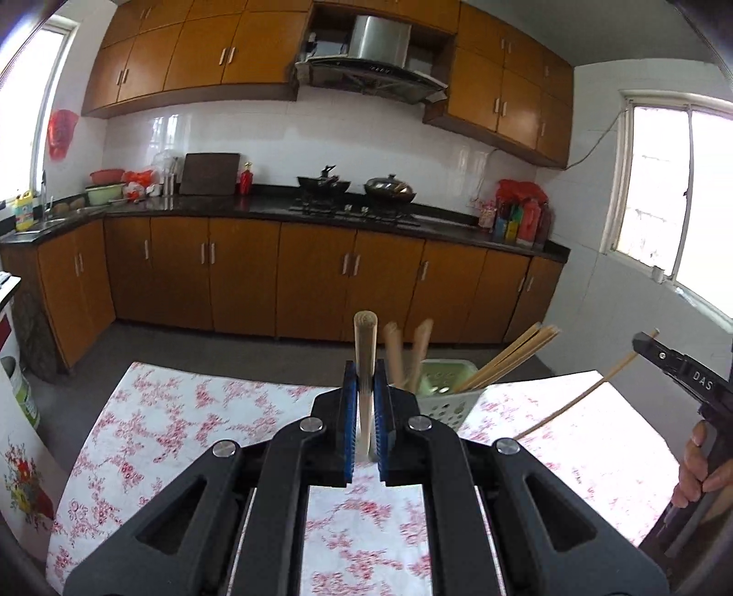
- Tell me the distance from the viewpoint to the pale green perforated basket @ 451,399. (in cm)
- The camera is 31 centimeters from the pale green perforated basket @ 451,399.
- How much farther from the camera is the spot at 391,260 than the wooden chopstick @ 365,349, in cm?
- Roughly 136 centimeters.
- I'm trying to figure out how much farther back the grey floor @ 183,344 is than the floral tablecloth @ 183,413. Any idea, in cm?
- Something like 103 centimeters.
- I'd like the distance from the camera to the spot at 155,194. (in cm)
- 145 centimeters, roughly.
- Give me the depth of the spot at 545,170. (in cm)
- Its depth is about 183 centimeters.
